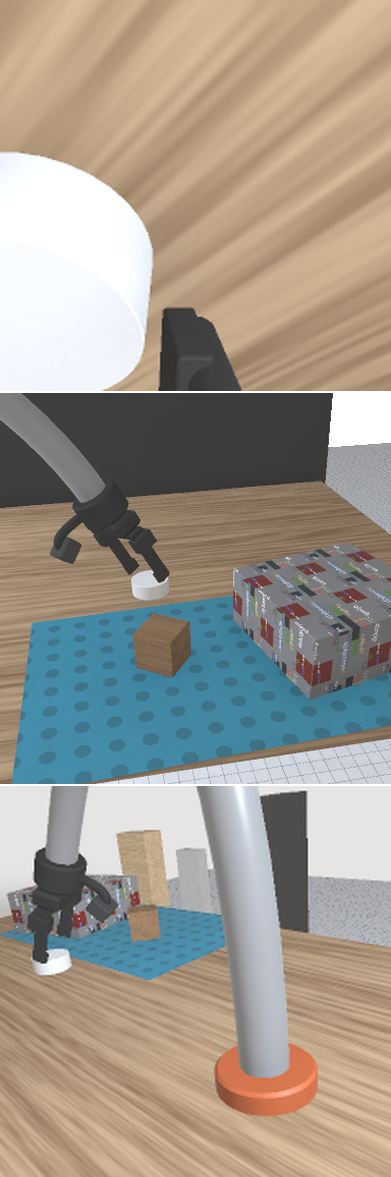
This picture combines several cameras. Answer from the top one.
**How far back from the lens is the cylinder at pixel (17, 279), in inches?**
around 4.5 in

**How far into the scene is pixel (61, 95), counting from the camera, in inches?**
around 4.5 in

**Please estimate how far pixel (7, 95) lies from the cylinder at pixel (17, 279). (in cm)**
around 3.5 cm

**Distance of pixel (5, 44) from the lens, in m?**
around 0.107 m

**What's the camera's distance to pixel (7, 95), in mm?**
around 114 mm

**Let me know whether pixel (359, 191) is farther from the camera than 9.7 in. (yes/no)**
no

